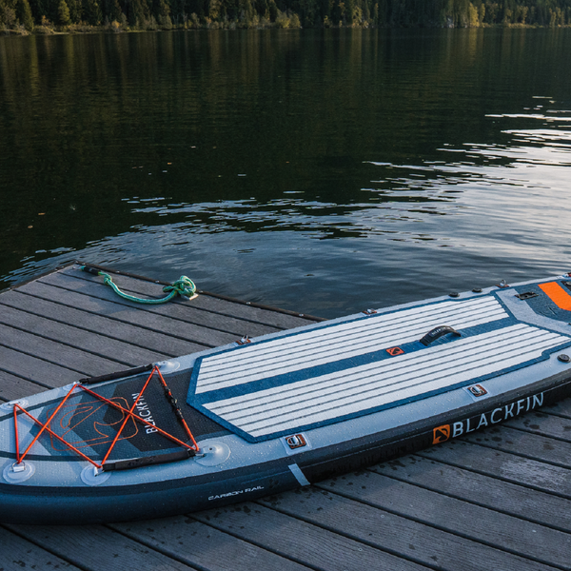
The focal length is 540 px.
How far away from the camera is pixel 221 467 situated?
3129mm

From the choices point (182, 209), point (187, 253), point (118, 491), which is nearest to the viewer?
point (118, 491)

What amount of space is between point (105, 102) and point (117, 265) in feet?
52.9

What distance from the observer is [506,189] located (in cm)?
1166

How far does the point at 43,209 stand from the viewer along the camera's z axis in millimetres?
10438

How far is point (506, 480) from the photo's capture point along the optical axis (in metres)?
3.32

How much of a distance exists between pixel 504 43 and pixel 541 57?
626 inches

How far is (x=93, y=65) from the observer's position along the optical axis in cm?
3434

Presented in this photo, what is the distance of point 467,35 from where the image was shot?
2618 inches

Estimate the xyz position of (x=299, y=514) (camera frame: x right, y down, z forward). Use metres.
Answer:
(0.08, 1.33, 3.12)

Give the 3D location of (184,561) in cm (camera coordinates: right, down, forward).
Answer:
(-54, 147, 286)

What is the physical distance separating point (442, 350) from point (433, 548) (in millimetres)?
1590

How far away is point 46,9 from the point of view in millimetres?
68188

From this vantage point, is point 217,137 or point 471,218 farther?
point 217,137

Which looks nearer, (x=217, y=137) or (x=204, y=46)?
(x=217, y=137)

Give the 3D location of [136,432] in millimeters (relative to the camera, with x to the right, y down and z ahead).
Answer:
(-936, 924, 3365)

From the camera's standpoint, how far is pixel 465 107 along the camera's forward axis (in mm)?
20594

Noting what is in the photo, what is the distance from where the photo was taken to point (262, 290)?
7.39 m

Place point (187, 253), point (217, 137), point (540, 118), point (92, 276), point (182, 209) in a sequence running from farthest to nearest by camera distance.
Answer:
point (540, 118) → point (217, 137) → point (182, 209) → point (187, 253) → point (92, 276)

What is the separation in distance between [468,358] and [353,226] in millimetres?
5832

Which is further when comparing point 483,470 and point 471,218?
point 471,218

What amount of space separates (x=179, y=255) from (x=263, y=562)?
6189 millimetres

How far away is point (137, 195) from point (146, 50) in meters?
39.2
